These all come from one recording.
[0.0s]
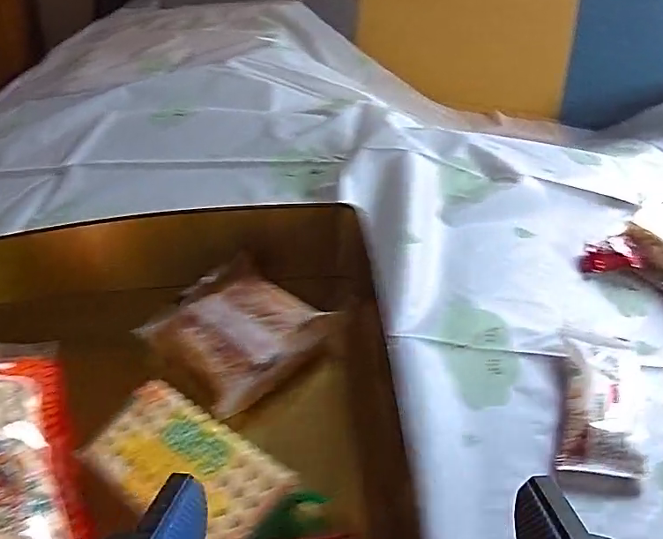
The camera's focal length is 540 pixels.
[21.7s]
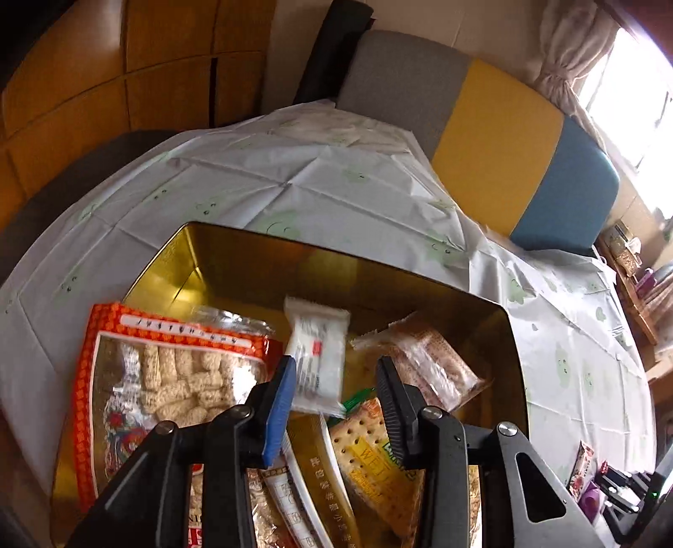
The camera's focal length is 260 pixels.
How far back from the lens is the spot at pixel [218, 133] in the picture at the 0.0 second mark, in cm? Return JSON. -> {"value_cm": 44.8}
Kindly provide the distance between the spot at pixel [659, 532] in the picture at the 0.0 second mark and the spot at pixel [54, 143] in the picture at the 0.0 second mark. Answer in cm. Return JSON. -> {"value_cm": 54.2}
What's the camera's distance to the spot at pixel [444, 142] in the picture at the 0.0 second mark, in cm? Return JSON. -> {"value_cm": 43.4}
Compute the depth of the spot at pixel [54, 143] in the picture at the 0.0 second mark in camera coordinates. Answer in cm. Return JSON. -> {"value_cm": 45.2}
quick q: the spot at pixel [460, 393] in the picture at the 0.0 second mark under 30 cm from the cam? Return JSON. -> {"value": true}
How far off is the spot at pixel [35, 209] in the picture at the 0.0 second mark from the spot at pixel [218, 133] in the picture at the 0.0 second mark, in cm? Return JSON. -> {"value_cm": 16.5}
